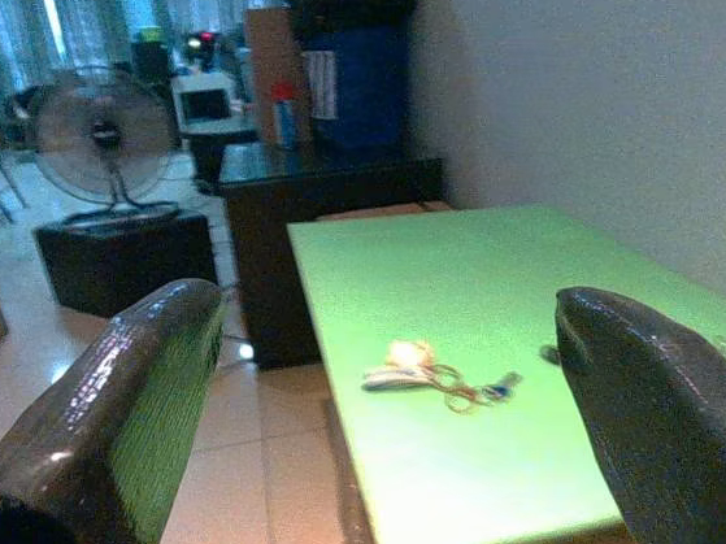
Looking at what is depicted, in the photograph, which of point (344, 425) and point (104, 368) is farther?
point (344, 425)

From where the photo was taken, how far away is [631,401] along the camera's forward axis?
0.078m

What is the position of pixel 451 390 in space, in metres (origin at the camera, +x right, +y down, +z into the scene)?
(0.077, 0.105, 0.466)

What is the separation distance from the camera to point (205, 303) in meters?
0.090

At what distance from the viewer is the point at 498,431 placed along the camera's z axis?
0.426 metres

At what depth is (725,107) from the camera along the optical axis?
0.561m

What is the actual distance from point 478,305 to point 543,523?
0.940 feet

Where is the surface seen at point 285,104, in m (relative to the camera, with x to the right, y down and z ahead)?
(-0.209, -0.447, 1.390)

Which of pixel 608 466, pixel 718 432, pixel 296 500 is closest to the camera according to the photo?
pixel 718 432

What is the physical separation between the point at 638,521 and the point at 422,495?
31.8 centimetres

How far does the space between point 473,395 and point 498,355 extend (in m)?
0.074

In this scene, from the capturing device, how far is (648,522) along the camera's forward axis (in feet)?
0.248

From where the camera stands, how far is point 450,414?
442 millimetres

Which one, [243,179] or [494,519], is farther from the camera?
[243,179]

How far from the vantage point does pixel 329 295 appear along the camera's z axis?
63.4cm

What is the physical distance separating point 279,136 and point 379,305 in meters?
0.951

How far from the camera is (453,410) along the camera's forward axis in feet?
1.465

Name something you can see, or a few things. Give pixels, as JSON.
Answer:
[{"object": "blue drum", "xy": [357, 81]}, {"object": "standing fan", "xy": [104, 130]}, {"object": "dark cabinet", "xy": [317, 196]}]
